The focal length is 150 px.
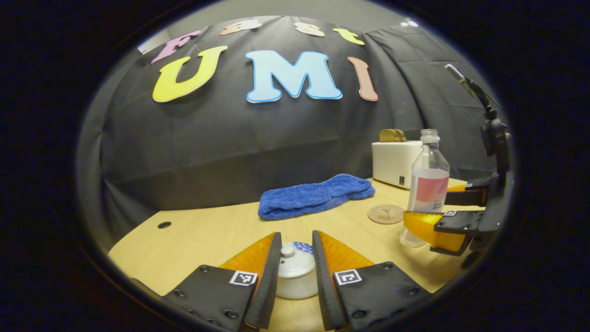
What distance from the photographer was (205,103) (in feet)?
1.36

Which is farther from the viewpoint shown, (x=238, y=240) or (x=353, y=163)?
(x=353, y=163)

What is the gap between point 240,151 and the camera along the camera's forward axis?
1.565 feet

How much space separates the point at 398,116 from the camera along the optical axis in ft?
1.99

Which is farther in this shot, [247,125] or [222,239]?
[247,125]

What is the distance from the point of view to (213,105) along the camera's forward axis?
0.42m

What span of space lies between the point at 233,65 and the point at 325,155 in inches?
22.41

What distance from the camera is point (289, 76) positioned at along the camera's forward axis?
0.47 m

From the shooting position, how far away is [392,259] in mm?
151

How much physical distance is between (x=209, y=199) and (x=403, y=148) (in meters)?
0.70

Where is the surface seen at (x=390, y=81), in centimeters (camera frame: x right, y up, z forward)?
(54.6, 57.6, 55.9)

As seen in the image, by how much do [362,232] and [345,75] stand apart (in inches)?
27.14

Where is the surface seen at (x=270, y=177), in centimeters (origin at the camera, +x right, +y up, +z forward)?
(-8.9, -2.9, 52.0)

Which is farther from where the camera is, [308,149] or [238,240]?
[308,149]

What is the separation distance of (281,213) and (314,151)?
28.9cm

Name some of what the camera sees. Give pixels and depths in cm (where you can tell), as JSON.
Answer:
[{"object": "teapot lid", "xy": [295, 263], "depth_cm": 12.0}, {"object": "white teapot", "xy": [297, 283]}, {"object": "water bottle", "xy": [428, 184]}]

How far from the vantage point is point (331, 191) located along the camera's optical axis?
45.0 centimetres

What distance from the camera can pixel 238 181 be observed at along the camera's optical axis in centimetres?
49.4
